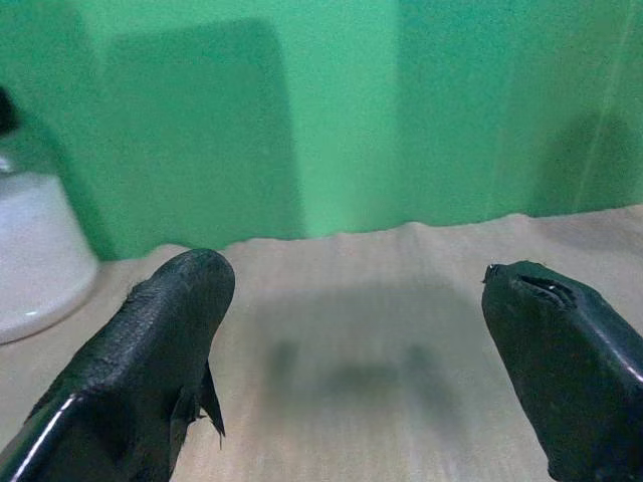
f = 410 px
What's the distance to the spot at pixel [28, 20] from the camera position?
27.7 centimetres
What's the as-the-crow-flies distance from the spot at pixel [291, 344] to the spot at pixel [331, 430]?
6.6 centimetres
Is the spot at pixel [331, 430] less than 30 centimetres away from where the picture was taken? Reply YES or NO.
YES
